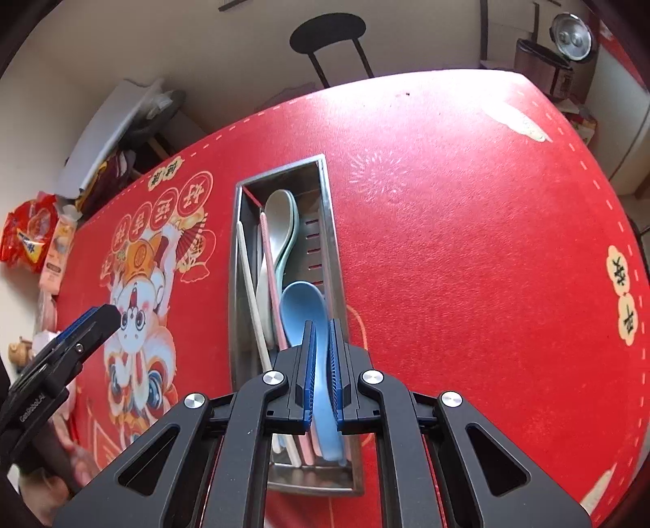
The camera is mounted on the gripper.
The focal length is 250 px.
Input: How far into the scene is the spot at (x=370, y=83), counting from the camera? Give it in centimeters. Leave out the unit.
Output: 30.3
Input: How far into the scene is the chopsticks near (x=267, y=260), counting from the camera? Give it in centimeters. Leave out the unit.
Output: 21.9
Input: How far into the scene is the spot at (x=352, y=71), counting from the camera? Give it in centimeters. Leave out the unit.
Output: 82.7
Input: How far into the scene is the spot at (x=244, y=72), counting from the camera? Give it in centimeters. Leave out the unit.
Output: 77.5
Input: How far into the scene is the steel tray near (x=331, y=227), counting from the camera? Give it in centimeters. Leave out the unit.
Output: 19.1
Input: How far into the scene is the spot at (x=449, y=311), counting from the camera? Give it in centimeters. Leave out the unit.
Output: 18.2
